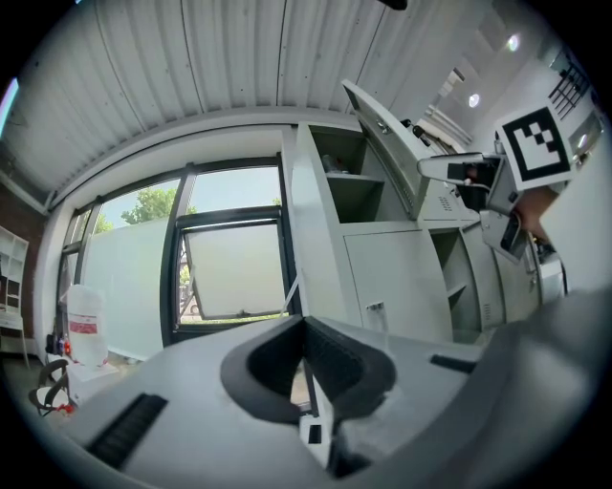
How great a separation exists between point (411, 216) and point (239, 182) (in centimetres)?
135.0

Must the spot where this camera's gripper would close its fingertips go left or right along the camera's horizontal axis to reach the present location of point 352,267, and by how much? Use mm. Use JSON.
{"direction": "right", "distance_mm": 82}

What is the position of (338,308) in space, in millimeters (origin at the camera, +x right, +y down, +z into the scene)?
(64, 124, 266)

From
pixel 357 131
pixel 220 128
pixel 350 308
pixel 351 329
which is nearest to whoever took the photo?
pixel 351 329

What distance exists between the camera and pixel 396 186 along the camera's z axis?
403 mm

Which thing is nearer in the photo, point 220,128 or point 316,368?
point 316,368

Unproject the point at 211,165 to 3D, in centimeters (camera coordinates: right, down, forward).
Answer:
(-93.0, -78.1, 117.2)

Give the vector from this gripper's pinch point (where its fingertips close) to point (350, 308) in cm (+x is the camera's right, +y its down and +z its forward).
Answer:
(7.2, 6.2, 13.4)

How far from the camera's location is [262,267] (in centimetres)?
108.4

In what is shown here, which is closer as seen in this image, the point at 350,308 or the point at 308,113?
the point at 350,308

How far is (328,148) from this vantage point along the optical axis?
0.535m

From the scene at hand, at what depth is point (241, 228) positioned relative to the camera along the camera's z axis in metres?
1.078

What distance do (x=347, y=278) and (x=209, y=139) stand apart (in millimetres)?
1503

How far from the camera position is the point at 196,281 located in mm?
986

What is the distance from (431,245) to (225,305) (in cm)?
132.0

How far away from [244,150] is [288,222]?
0.871 metres

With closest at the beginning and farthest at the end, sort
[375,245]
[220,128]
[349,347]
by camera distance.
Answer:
[349,347], [375,245], [220,128]

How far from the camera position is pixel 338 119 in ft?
3.682

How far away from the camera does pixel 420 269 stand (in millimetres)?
297

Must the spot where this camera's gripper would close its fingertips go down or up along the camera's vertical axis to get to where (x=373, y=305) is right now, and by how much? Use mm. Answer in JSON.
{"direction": "down", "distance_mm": 63}

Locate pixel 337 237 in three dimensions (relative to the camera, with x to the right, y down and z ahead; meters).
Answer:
(0.063, -0.015, 0.290)

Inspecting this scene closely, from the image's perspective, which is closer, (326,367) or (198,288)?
(326,367)

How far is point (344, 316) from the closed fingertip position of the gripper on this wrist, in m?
0.167

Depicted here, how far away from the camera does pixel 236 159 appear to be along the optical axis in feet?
4.028

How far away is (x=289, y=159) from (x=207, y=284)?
1147 mm

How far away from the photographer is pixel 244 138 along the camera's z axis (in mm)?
1048

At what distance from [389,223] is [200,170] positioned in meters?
1.635
